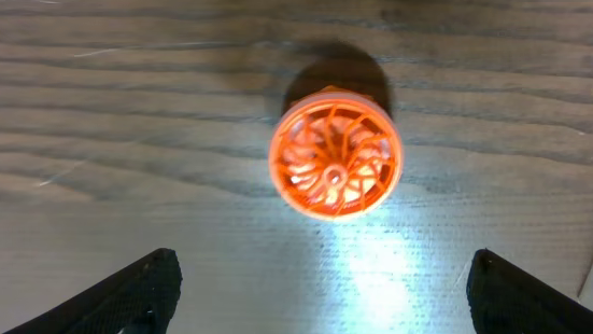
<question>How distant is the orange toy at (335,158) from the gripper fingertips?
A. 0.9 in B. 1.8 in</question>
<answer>B. 1.8 in</answer>
